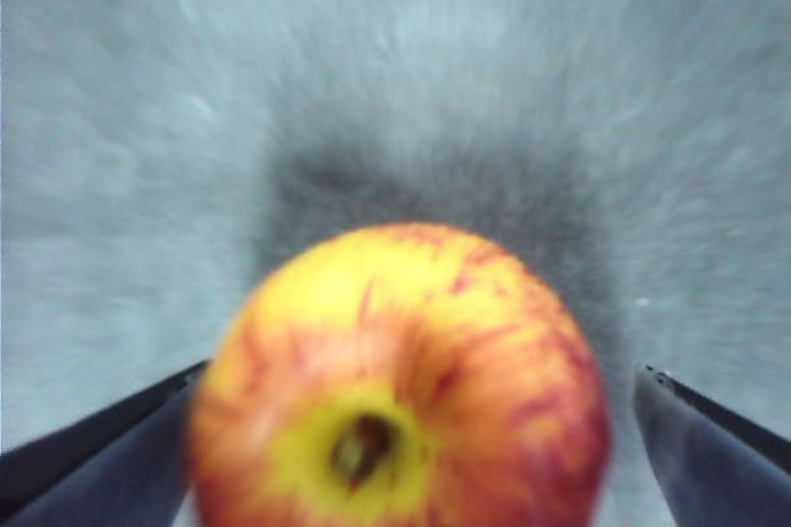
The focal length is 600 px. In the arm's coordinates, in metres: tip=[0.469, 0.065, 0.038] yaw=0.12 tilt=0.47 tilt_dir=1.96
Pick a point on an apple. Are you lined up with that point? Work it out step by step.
Apple: at (398, 404)
Spot straight below the gripper: (439, 377)
Offset right in the picture ≈ -0.001 m
Offset up in the picture ≈ 0.001 m
Picture right, in the arm's axes = (cos(yaw), sin(yaw)) = (cos(0.12), sin(0.12)) = (0.993, 0.120)
Picture up, in the arm's axes = (-sin(yaw), cos(yaw)) = (-0.120, 0.993)
Move = offset right × picture right + offset up × picture up = -0.001 × (0.993, 0.120) + 0.001 × (-0.120, 0.993) = (-0.001, 0.001) m
Goal = tip + move = (0.469, 0.065) + (-0.001, 0.001) = (0.468, 0.066) m
Length of the move = √((-0.001)² + 0.001²) = 0.001 m
Lined up (within 0.02 m)? 0.001 < 0.02, so yes
